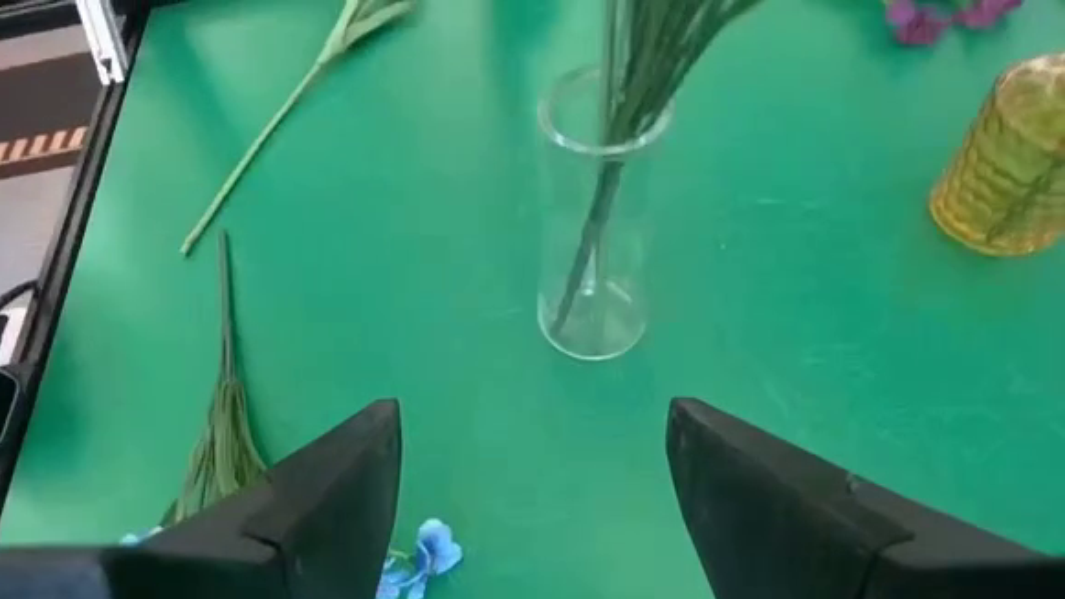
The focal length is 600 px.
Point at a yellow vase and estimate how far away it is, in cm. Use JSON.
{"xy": [998, 198], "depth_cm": 29.5}
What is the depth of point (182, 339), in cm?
35.7
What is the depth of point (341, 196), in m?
0.399
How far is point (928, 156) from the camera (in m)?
0.351
